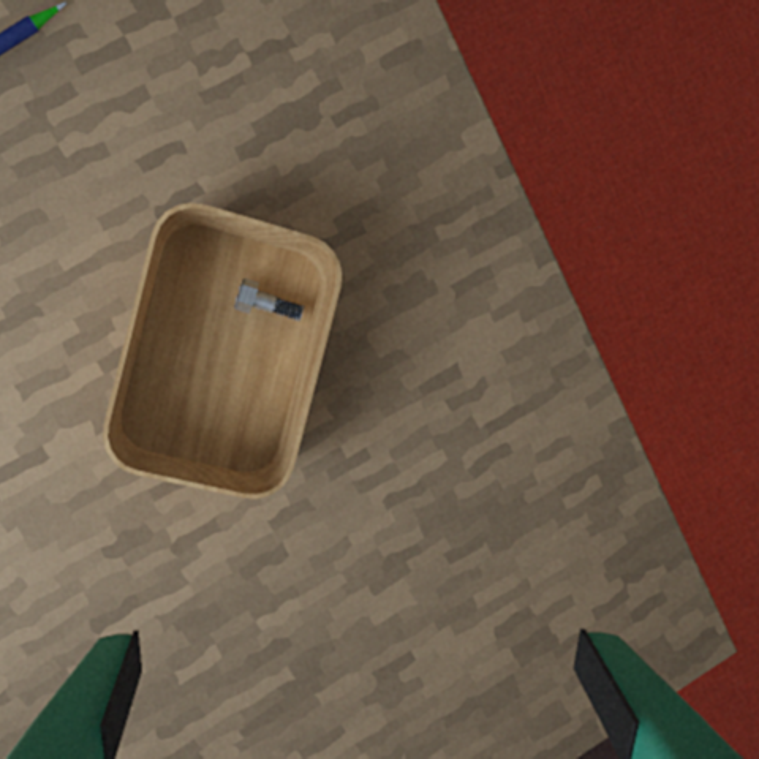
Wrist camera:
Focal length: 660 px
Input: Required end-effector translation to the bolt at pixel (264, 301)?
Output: Left: 3.1cm, up: 0.2cm, forward: 26.4cm.
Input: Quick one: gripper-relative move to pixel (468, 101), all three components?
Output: Right: 8.8cm, up: 10.6cm, forward: 32.7cm.
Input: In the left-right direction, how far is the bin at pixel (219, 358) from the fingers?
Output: Left: 5.7cm.
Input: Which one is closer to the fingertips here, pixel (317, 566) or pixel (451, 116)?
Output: Pixel (317, 566).
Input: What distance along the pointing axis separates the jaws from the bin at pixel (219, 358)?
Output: 26.5cm.
